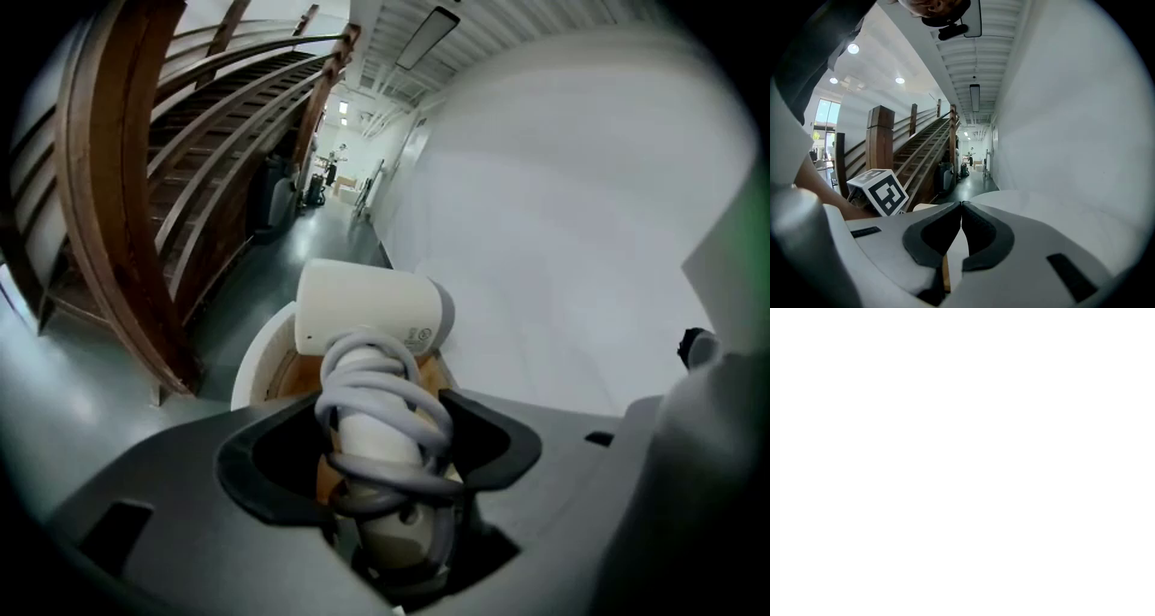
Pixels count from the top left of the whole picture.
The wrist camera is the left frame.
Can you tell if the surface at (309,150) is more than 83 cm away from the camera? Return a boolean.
true
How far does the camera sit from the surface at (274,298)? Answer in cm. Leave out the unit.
115
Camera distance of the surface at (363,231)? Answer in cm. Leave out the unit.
276
